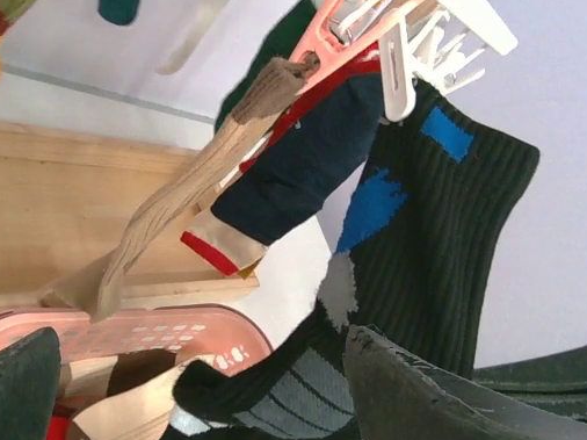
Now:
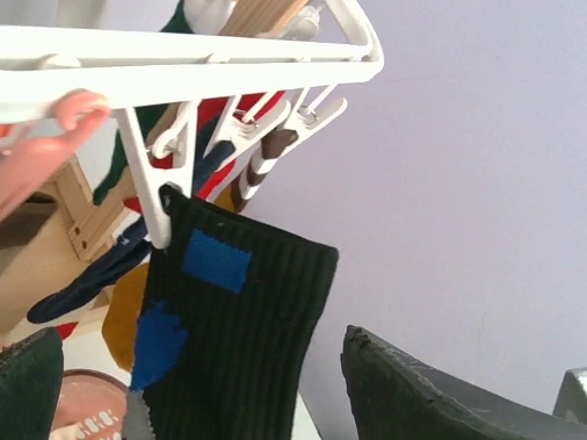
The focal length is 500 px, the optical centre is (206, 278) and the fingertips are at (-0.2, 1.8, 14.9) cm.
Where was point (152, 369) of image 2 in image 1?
[363, 229]
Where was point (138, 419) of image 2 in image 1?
[341, 277]
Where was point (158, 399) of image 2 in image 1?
[365, 254]
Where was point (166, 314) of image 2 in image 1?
[387, 181]
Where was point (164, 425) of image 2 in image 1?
[367, 278]
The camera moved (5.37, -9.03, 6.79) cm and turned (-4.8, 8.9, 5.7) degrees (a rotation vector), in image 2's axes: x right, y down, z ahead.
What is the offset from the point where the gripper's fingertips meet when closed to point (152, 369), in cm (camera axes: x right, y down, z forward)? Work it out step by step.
In image 1: (363, 229)
Lens distortion: small
Without the rotation = (363, 229) rotated by (4.8, -8.9, -5.7) degrees = (275, 177)
Disparity in y = 177 − 369 = -192 px
Pixels from centre = 177 − 278 = -101 px
Depth = (focal length × move down − pixels from centre × move ahead) ÷ disparity = (500 × (-9.03) − (-101) × 6.79) ÷ (-192) = (-4515 − (-685.79)) ÷ (-192) = -3829.21 ÷ (-192) = 19.9 cm
Right of the camera = (x − centre x) × depth ÷ focal length = (152 − 206) × 19.9 ÷ 500 = -2.1 cm
Down from the camera = (y − centre y) × depth ÷ focal length = (369 − 278) × 19.9 ÷ 500 = 3.6 cm
From the fingertips = (right, down, depth) − fingertips = (-2.1, 3.6, 19.9) − (-0.2, 1.8, 14.9) = (-1.9, 1.8, 5.0) cm
If I closed now, would that point be between the fingertips? no
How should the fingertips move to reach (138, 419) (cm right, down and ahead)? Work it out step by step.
In image 1: (341, 277)
Lens distortion: small
Without the rotation = (341, 277) rotated by (4.8, -8.9, -5.7) degrees = (258, 226)
Disparity in y = 226 − 419 = -193 px
Pixels from centre = 226 − 278 = -52 px
Depth = (focal length × move down − pixels from centre × move ahead) ÷ disparity = (500 × (-9.03) − (-52) × 6.79) ÷ (-193) = (-4515 − (-353.08)) ÷ (-193) = -4161.92 ÷ (-193) = 21.6 cm
Right of the camera = (x − centre x) × depth ÷ focal length = (138 − 206) × 21.6 ÷ 500 = -2.9 cm
Down from the camera = (y − centre y) × depth ÷ focal length = (419 − 278) × 21.6 ÷ 500 = 6.1 cm
From the fingertips = (right, down, depth) − fingertips = (-2.9, 6.1, 21.6) − (-0.2, 1.8, 14.9) = (-2.7, 4.3, 6.7) cm
If I closed now, would that point be between the fingertips? no
